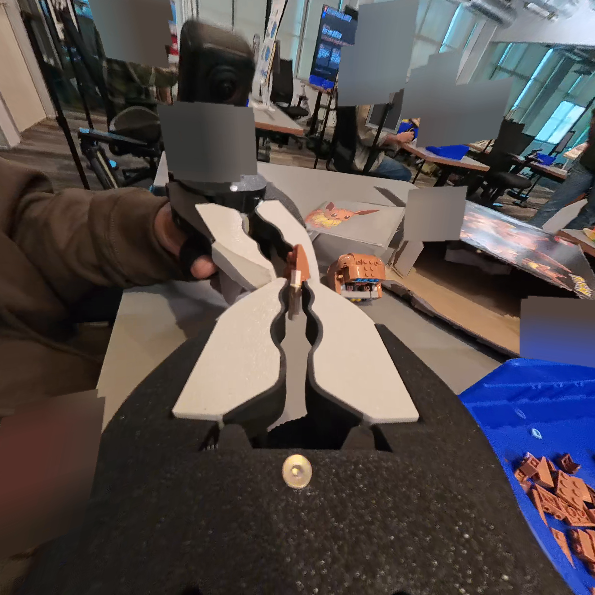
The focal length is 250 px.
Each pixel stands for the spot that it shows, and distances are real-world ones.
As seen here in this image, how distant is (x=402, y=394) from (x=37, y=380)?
26.5 cm

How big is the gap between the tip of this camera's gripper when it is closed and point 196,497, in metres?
0.11

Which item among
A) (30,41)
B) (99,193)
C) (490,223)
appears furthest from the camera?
(30,41)

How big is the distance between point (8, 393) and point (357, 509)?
0.25 meters

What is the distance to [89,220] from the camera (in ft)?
0.80

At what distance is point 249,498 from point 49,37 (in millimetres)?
1935

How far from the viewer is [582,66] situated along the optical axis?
15.207ft

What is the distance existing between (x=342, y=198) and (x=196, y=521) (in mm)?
655

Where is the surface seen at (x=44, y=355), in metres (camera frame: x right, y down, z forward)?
(-0.217, 0.050, 0.214)

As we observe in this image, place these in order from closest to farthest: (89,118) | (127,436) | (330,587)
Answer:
(330,587), (127,436), (89,118)

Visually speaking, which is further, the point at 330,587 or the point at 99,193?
the point at 99,193

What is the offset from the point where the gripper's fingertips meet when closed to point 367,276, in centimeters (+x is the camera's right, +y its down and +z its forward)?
(8.2, -1.6, 14.9)

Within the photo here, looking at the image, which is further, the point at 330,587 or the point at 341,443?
the point at 341,443

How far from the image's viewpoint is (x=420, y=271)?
1.420 ft

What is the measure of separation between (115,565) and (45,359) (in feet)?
0.83

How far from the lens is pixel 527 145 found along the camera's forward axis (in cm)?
344.8

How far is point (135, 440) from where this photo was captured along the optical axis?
58 mm

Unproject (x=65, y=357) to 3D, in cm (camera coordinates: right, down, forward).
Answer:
(-21.5, 5.6, 23.1)

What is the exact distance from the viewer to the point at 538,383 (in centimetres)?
19.2

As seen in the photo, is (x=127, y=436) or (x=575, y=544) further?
(x=575, y=544)

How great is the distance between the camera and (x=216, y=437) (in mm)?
61

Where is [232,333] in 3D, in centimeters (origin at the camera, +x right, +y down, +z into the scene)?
(-2.3, 1.3, 8.9)

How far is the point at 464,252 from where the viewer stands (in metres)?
0.47

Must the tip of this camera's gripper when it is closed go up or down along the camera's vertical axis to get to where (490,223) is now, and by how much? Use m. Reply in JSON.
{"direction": "up", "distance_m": 0.125}

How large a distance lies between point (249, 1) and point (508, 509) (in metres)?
6.99

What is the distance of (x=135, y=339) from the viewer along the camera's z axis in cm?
23.7

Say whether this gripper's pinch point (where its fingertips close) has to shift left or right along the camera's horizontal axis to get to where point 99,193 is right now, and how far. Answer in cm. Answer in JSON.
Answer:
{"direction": "left", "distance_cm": 19.8}
